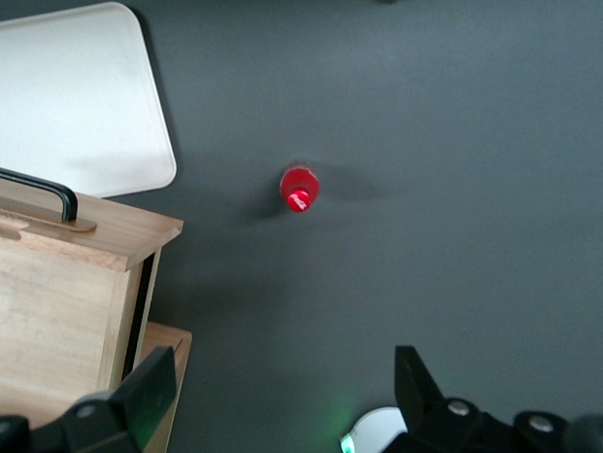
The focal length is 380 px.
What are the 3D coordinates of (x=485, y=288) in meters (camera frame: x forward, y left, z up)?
(0.665, -0.330, -0.111)

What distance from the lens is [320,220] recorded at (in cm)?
62.5

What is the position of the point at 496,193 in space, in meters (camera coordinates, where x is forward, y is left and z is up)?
(0.619, -0.326, 0.054)

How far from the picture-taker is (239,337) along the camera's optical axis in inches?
26.83

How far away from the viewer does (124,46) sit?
1.794ft

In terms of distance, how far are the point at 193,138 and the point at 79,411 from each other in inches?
21.04

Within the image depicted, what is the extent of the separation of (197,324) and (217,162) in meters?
0.292

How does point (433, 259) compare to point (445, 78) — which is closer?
point (445, 78)

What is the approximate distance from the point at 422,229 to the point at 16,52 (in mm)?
681

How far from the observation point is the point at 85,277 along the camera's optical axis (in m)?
0.411

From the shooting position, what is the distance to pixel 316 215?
0.622 meters

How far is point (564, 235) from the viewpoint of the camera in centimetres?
64.2

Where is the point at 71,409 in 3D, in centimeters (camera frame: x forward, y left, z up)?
(9.9, 6.1, -4.9)

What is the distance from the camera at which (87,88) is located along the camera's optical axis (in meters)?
0.562

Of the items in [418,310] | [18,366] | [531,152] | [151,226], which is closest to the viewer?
[151,226]

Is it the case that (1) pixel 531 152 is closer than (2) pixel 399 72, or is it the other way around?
(2) pixel 399 72

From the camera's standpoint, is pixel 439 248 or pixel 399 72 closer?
pixel 399 72

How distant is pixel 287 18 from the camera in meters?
0.542

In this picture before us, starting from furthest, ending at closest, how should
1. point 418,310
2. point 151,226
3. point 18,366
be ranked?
point 418,310 > point 18,366 > point 151,226

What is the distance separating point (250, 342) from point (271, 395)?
12.1cm

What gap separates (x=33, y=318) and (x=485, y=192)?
664 millimetres

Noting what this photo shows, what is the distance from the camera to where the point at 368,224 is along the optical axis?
2.060ft

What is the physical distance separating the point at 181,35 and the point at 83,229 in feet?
1.175
